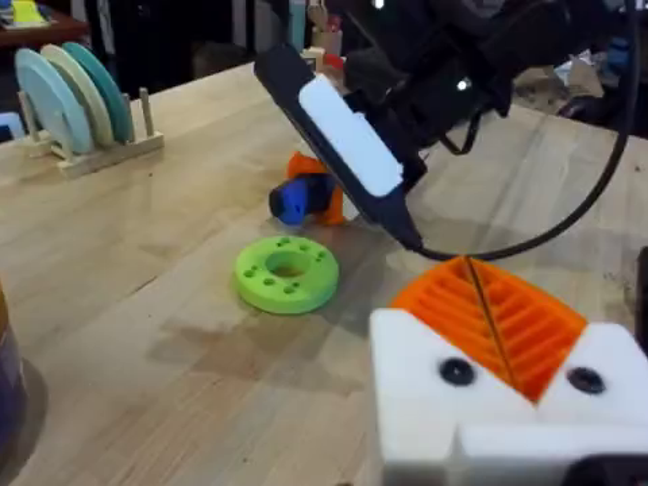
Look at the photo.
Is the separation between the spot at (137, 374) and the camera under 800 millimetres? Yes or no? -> yes
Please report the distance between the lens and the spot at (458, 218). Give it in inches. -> 21.7
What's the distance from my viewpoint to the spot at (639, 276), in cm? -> 48.1
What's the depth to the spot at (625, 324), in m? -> 0.427
